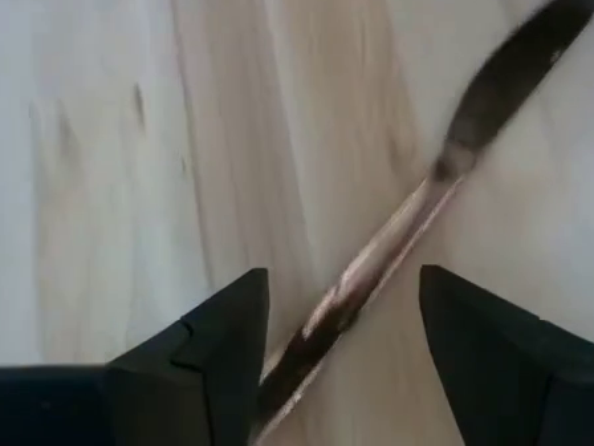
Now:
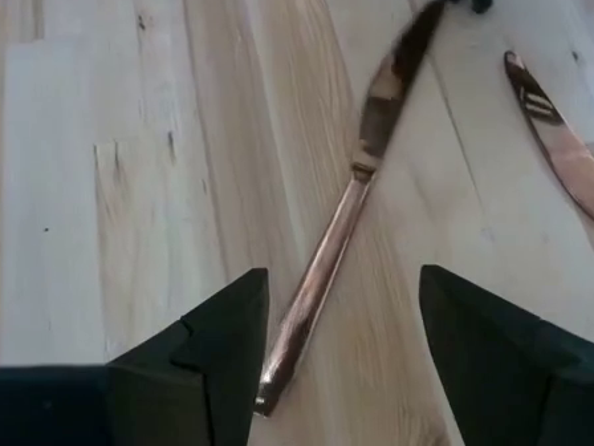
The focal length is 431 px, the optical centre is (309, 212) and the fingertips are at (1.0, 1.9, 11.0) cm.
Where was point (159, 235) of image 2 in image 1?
[120, 231]
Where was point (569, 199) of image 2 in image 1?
out of view
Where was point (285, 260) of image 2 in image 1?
[294, 268]
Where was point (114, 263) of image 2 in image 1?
[57, 269]
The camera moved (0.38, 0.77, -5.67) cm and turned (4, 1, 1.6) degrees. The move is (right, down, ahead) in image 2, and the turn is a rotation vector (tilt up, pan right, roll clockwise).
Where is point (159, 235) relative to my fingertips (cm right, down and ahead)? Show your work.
In image 1: (120, 231)
Lens distortion: small
With the camera's turn undone = (120, 231) rotated by (-4, -1, -1.6) degrees = (111, 267)
Disparity in x = 111 - 159 = -48 px
Pixels from centre = 111 - 309 = -198 px
Depth = (focal length * move right - pixels from centre * move ahead) / disparity = (431 * 0.38 - (-198) * (-5.67)) / (-48) = (163.78 - 1122.66) / (-48) = -958.88 / (-48) = 20.0 cm
Right of the camera = (x - centre x) * depth / focal length = (159 - 309) * 20.0 / 431 = -7.0 cm
Down from the camera = (y - centre y) * depth / focal length = (235 - 212) * 20.0 / 431 = 1.1 cm
Offset = (right, down, depth) - fingertips = (-7.0, 1.1, 20.0) - (1.0, 1.9, 11.0) = (-8.0, -0.8, 9.0) cm
Would closing now pinch that exact spot? no
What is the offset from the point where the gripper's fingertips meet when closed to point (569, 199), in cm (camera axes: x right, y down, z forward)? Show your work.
In image 1: out of view, so can't triangulate
Depth: about 20.0 cm
Right of the camera = (x - centre x) * depth / focal length = (569 - 309) * 20.0 / 431 = 12.1 cm
Down from the camera = (y - centre y) * depth / focal length = (199 - 212) * 20.0 / 431 = -0.6 cm
Offset = (right, down, depth) - fingertips = (12.1, -0.6, 20.0) - (1.0, 1.9, 11.0) = (11.1, -2.5, 9.0) cm
Would closing now pinch that exact spot? no
